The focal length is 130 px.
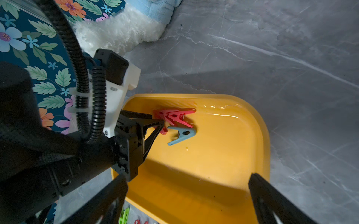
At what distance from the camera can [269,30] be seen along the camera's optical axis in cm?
19.5

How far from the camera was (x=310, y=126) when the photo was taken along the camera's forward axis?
0.519 ft

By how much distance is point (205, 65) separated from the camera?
0.24 metres

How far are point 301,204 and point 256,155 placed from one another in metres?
0.07

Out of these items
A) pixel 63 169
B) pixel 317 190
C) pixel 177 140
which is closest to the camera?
pixel 63 169

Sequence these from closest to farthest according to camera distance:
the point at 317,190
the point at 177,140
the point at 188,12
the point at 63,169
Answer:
the point at 63,169, the point at 317,190, the point at 177,140, the point at 188,12

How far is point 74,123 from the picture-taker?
0.48m

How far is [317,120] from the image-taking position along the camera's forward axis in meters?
0.16

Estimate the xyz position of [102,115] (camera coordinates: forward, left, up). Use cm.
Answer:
(10.6, 6.9, -0.4)

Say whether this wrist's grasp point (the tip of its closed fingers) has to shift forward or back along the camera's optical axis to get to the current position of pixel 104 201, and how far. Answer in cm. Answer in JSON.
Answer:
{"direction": "back", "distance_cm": 1.9}

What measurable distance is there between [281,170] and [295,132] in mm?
50

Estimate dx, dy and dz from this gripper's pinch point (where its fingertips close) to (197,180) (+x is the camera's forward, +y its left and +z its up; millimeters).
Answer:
(117, -21, -62)

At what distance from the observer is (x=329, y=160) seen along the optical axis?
146mm

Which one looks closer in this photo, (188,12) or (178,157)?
(178,157)

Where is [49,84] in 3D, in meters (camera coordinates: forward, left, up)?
(0.462, 0.499, 0.084)

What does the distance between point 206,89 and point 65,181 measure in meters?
0.21

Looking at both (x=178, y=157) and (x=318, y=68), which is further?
(x=178, y=157)

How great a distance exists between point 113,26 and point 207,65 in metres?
0.18

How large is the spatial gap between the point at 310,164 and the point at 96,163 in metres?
0.24

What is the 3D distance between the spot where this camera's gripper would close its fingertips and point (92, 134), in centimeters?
8.9

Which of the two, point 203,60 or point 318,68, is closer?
point 318,68

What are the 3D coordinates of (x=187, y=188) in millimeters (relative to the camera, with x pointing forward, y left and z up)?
(217, -4, -129)

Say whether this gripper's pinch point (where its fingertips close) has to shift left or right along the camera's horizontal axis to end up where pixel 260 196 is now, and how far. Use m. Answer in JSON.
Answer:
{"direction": "right", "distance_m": 0.046}

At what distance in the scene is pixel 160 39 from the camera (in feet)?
1.00

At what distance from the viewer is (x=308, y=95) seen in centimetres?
16.3

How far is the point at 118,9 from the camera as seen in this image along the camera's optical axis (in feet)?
1.43

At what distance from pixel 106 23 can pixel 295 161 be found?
348mm
